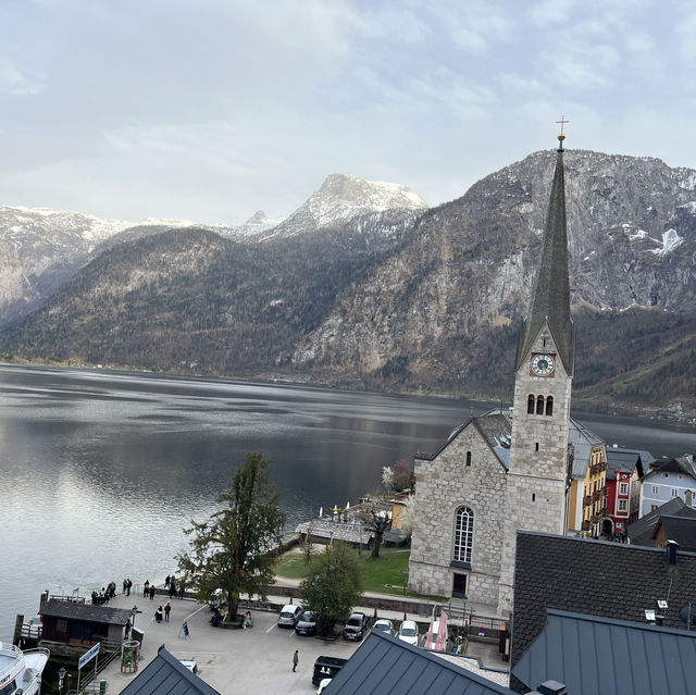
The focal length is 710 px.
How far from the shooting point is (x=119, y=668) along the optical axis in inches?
1437

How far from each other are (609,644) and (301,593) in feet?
89.5

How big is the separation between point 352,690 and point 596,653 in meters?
7.11

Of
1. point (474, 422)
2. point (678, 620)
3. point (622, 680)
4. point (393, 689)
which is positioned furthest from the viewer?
point (474, 422)

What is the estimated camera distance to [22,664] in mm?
33812

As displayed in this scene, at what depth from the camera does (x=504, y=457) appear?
160 feet

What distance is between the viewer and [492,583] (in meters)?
46.2

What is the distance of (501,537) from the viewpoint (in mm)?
46062

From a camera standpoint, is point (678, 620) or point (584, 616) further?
point (678, 620)

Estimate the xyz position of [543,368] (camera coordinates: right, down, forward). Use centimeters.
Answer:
(1187, 126, 4325)

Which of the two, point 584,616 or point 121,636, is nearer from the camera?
point 584,616

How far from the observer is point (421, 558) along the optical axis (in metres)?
48.0

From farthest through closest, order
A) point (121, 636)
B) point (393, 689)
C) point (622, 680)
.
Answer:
point (121, 636), point (622, 680), point (393, 689)

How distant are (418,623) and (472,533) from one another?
7.58 meters

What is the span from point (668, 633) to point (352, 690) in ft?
28.4

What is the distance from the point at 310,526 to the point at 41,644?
3614cm

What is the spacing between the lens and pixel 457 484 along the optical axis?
47.3 m

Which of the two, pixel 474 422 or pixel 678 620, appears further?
pixel 474 422

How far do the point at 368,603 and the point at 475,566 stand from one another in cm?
751

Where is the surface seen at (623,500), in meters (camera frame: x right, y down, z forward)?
(28.81, 16.03, 74.31)

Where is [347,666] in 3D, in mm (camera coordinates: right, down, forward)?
(-12, 7009, 15641)

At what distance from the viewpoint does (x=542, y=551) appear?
27938mm

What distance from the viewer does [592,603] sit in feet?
86.6
